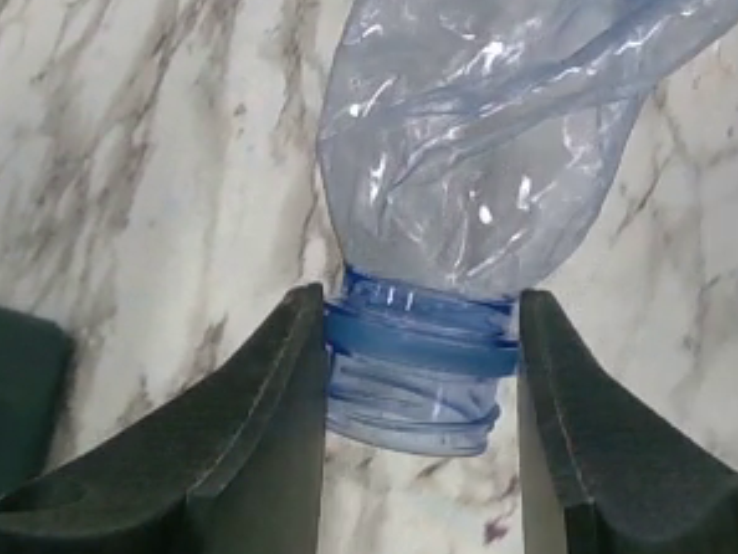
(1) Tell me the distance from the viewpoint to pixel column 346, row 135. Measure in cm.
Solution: Approx. 16.1cm
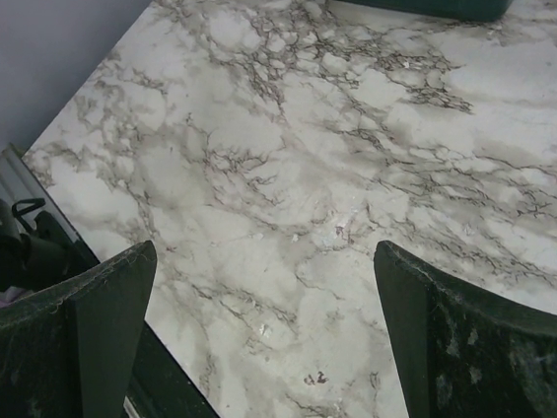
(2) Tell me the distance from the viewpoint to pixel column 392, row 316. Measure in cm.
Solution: Approx. 12.5cm
